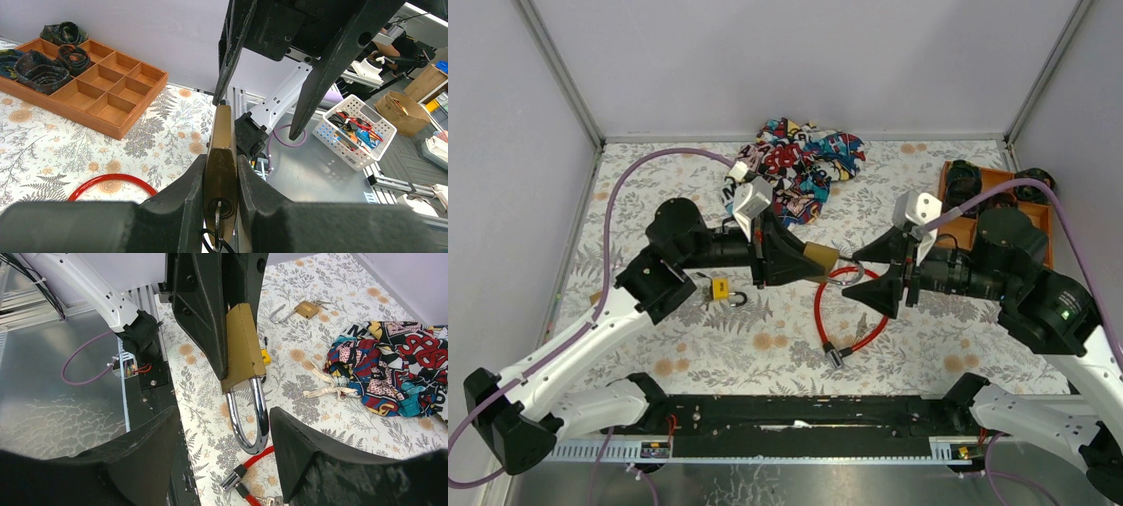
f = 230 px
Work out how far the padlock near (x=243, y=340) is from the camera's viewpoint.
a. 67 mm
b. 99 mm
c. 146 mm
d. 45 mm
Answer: c
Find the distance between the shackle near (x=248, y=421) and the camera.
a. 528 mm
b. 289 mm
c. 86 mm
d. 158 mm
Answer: a
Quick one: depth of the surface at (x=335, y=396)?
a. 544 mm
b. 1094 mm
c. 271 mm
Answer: a
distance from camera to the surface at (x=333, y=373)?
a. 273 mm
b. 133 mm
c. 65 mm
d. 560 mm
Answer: d
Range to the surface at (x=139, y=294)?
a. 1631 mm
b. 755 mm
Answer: b
